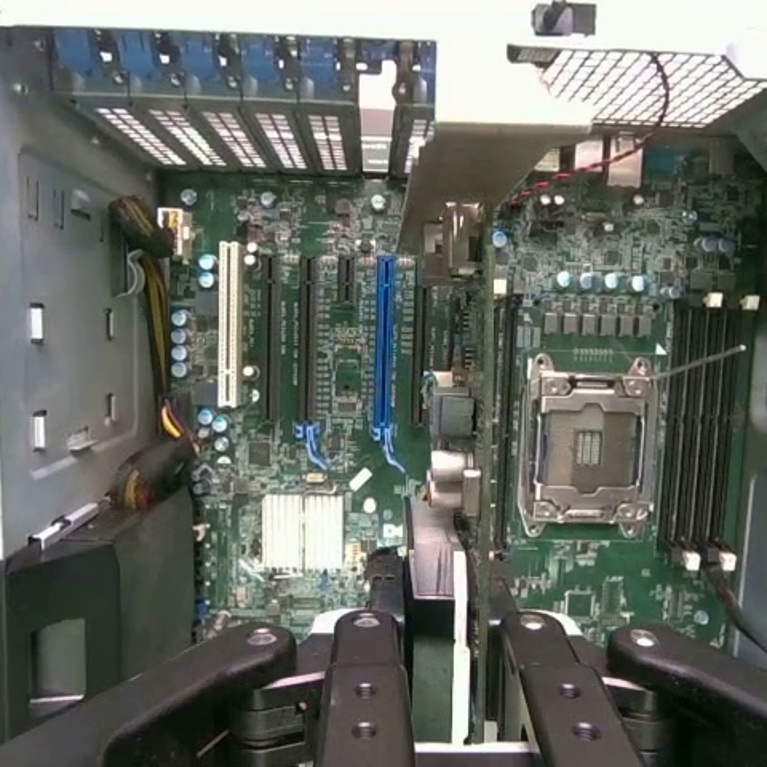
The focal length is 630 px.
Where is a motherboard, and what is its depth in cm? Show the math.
Position in the image: (317, 339)
Edge pixels: (174, 388), (746, 395)
Size in pixels = √((746 - 174)² + (395 - 388)²) = 572 px
Physical size ≈ 31.8 cm
Depth = focal length × physical size / size in pixels = 630 × 31.8 / 572 = 35.0 cm
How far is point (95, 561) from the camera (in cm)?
22.7
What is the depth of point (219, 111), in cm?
23.9
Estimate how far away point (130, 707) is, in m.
0.082
